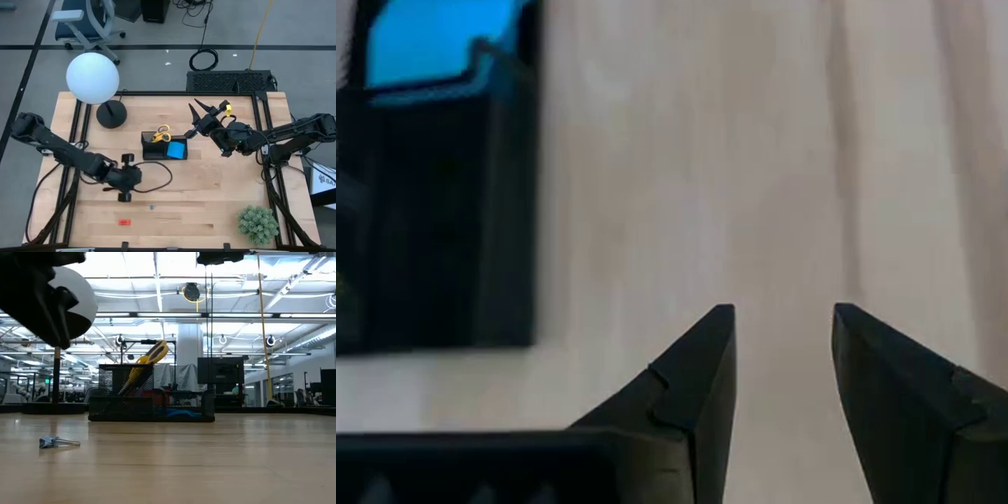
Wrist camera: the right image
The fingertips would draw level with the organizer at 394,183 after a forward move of 12.4 cm.
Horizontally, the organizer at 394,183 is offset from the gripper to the left.
